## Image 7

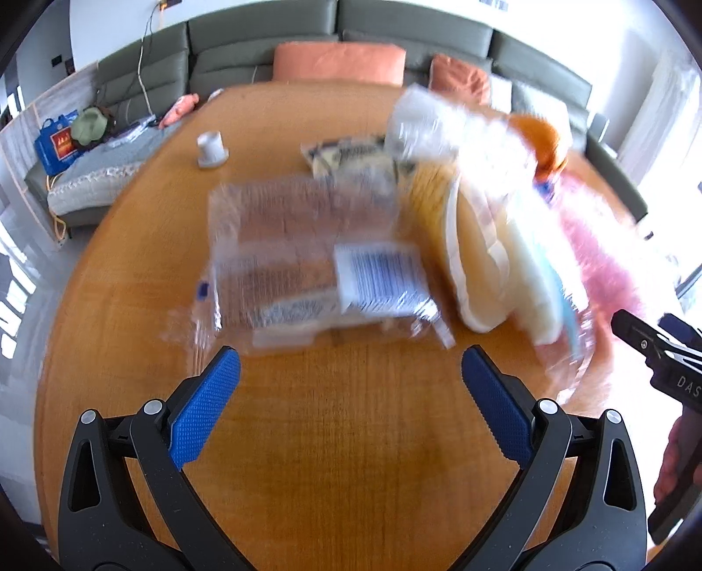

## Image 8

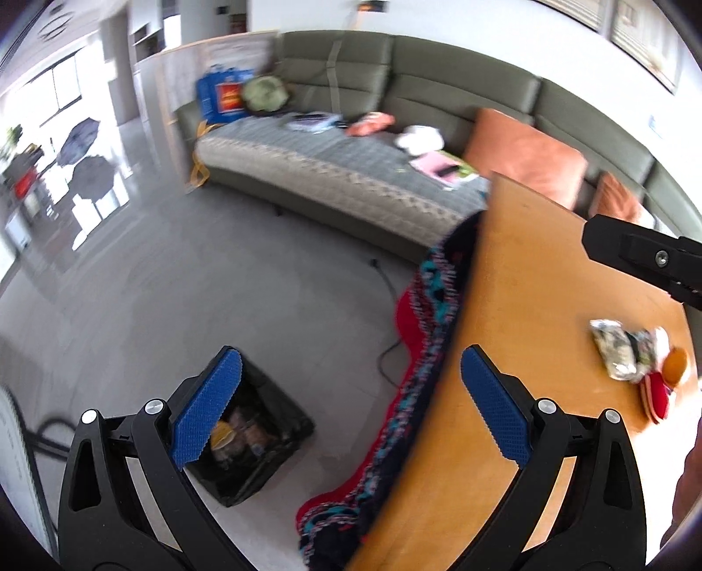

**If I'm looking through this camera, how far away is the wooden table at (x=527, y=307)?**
275 millimetres

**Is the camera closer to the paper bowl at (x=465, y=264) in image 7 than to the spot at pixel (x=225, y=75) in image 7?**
yes

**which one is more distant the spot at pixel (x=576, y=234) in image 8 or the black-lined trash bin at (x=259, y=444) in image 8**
the black-lined trash bin at (x=259, y=444) in image 8

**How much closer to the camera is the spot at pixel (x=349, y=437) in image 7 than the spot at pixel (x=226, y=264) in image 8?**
1033 millimetres

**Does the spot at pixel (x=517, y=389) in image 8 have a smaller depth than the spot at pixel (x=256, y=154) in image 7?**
yes

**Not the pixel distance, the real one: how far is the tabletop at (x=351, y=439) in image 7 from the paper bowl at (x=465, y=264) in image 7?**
104 millimetres

